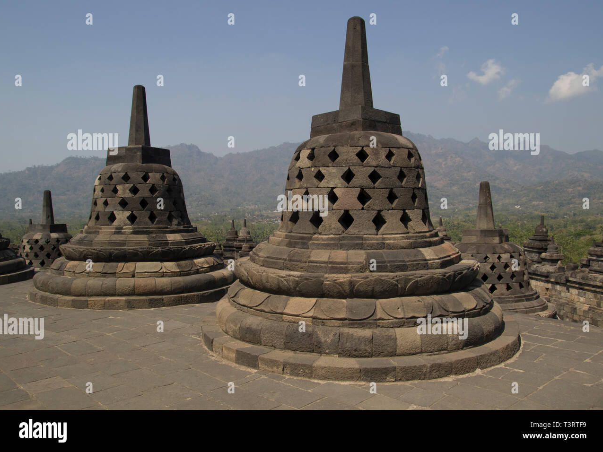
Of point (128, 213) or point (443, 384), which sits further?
point (128, 213)

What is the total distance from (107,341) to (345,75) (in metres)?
4.95

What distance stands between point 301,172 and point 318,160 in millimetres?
319

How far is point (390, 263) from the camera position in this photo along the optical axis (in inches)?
187

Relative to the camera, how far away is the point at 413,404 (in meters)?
3.59

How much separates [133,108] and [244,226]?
42.9 feet

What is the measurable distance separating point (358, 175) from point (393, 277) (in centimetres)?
138

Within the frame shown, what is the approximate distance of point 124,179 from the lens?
8.66m

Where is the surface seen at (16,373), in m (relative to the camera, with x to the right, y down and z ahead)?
(-3.12, 1.62, 4.49)

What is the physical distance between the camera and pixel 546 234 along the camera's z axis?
18.7 m

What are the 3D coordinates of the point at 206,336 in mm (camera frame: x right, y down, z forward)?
(-1208, 1409, 5199)

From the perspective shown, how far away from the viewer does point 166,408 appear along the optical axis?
3580mm

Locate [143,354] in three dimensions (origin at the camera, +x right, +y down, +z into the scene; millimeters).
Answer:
(-1964, 1592, 5076)

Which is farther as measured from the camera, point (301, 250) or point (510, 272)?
point (510, 272)

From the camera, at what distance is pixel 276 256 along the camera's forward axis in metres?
5.25

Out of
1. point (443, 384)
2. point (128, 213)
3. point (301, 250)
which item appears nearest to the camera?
point (443, 384)

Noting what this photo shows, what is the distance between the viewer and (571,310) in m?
13.1

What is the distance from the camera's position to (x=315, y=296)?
15.5 ft

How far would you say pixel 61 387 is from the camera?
4.11 meters

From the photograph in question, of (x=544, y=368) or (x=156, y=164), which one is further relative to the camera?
(x=156, y=164)

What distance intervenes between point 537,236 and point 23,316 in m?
19.6

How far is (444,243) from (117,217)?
21.5ft

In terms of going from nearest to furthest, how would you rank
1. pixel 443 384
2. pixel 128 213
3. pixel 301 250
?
pixel 443 384, pixel 301 250, pixel 128 213
